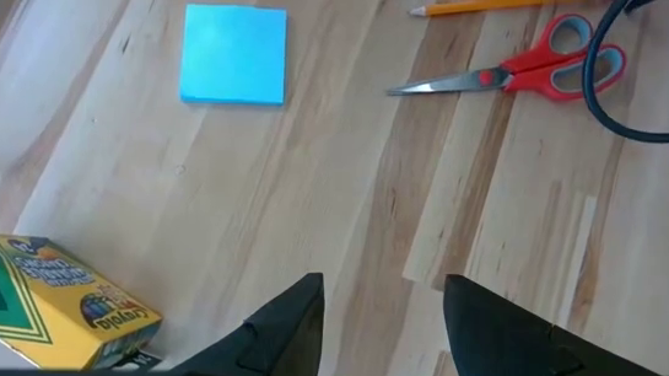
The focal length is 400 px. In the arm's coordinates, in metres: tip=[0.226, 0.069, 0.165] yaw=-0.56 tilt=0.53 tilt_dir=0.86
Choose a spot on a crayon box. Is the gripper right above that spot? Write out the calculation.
Crayon box: at (44, 306)
Going straight down, the gripper lands at: (347, 295)
Gap right in the picture ≈ -0.161 m
Gap up in the picture ≈ -0.007 m
Picture right, in the arm's axes = (cos(yaw), sin(yaw)) = (cos(-0.56), sin(-0.56)) = (0.847, -0.531)
Picture up, in the arm's axes = (-sin(yaw), cos(yaw)) = (0.531, 0.847)
Move = gap right × picture right + gap up × picture up = -0.161 × (0.847, -0.531) + (-0.007) × (0.531, 0.847) = (-0.140, 0.080) m
New position = tip + move = (0.226, 0.069) + (-0.140, 0.080) = (0.086, 0.149) m
Distance to move = √((-0.140)² + 0.080²) = 0.161 m
Lined up (within 0.02 m)? 0.161 ≥ 0.02, so no
